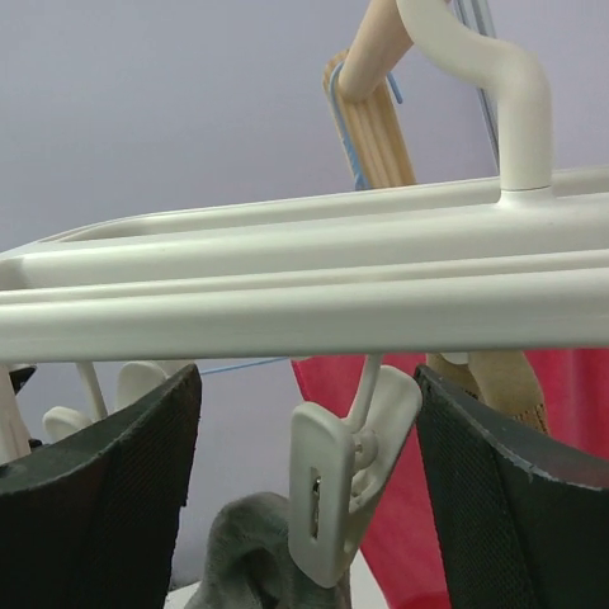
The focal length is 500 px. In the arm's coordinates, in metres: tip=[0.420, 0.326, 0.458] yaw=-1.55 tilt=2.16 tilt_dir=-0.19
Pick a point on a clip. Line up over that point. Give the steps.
Clip: pixel (344, 457)
Spot straight below the gripper: (306, 374)
Offset right in the image ~ 0.008 m
Offset up in the image ~ -0.048 m
Image right, in the arm's axes = (cos(yaw), sin(yaw)) = (cos(-1.55), sin(-1.55)) = (0.021, -1.000)
Image up, in the arm's axes = (-sin(yaw), cos(yaw)) = (1.000, 0.021)
Move = offset right * image right + offset up * image up = 0.008 * (0.021, -1.000) + (-0.048) * (1.000, 0.021) = (-0.048, -0.009) m
Goal = tip + move = (0.420, 0.326) + (-0.048, -0.009) = (0.372, 0.317) m
Length of the move = sqrt((-0.048)**2 + (-0.009)**2) = 0.049 m
Lined up before moving (within 0.02 m)? 0.049 >= 0.02, so no
